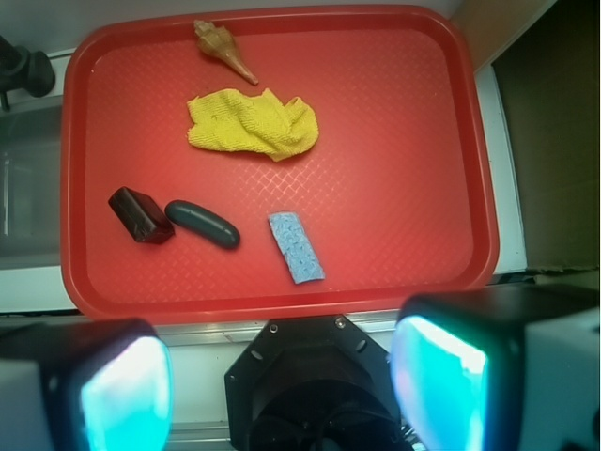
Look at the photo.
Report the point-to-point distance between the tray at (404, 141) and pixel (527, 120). 11.9 centimetres
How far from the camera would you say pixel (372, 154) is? 29.1 centimetres
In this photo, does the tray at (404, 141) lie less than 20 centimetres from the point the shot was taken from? Nope
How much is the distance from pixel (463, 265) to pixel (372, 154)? 13.5 centimetres
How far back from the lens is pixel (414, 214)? 28.7 centimetres
